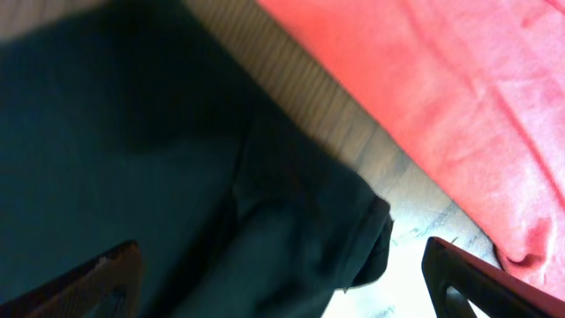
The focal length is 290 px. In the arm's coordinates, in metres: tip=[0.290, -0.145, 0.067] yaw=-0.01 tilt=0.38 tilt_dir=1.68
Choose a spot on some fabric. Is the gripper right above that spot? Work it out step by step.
Fabric: at (155, 155)
Going straight down, the gripper lands at: (285, 212)
Error right in the image: about -0.080 m
Error up in the image: about 0.030 m
Image right, in the arm's axes = (cos(yaw), sin(yaw)) = (cos(-0.01), sin(-0.01)) = (1.000, -0.010)
Image up, in the arm's axes = (-sin(yaw), cos(yaw)) = (0.010, 1.000)
Move = error right * image right + error up * image up = -0.080 * (1.000, -0.010) + 0.030 * (0.010, 1.000) = (-0.080, 0.031) m
New position = tip + move = (0.290, -0.145) + (-0.080, 0.031) = (0.210, -0.114) m
Distance to move = sqrt((-0.080)^2 + 0.031^2) = 0.086 m
Lined up (within 0.02 m)? 0.086 >= 0.02, so no
